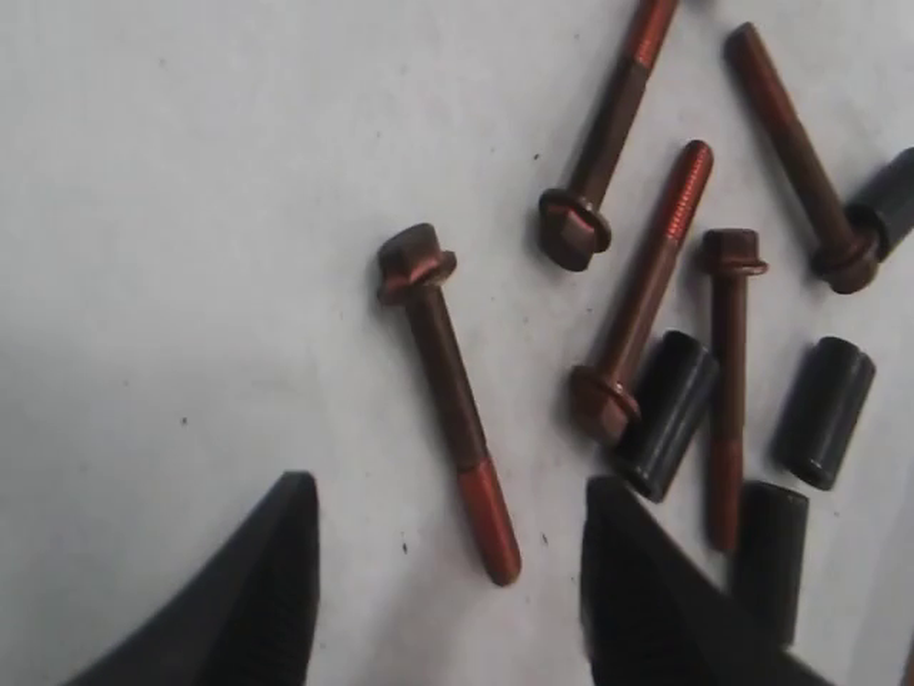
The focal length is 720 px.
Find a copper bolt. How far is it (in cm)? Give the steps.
Position in the image: (846, 263)
Endpoints: (726, 48), (864, 286)
Span in pixels = sqrt((864 - 726)^2 + (286 - 48)^2) = 275 px
Actual span ≈ 7.7 cm
Depth = focal length * actual span / span in pixels = 720 * 7.7 / 275 = 20.2 cm
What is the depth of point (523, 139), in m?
0.17
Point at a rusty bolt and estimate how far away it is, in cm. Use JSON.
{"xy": [731, 249], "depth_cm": 18.7}
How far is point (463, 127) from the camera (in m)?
0.16
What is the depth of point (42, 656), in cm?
14.0
